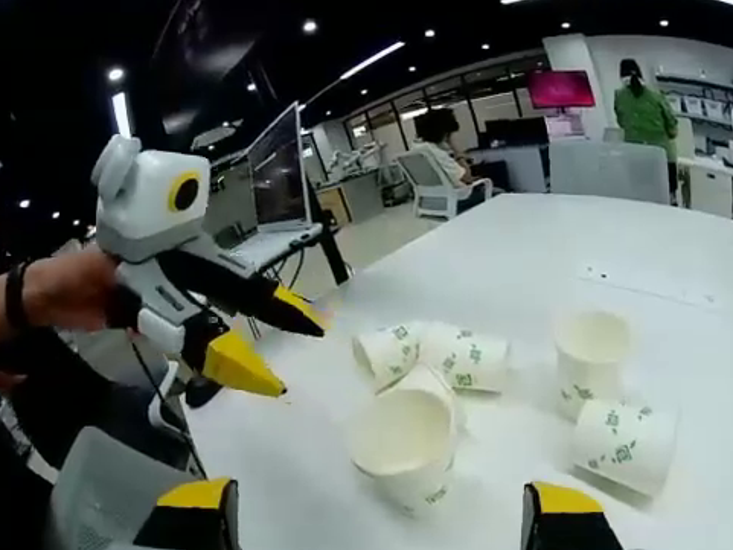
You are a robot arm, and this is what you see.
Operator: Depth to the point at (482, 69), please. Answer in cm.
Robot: 424.1 cm
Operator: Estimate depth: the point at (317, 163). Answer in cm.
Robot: 562.3 cm
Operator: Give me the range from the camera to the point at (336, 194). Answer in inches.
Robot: 186.3 in
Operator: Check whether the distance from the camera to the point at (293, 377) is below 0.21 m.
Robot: no
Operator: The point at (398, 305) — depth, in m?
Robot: 0.548 m
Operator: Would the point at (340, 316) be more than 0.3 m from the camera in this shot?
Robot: yes
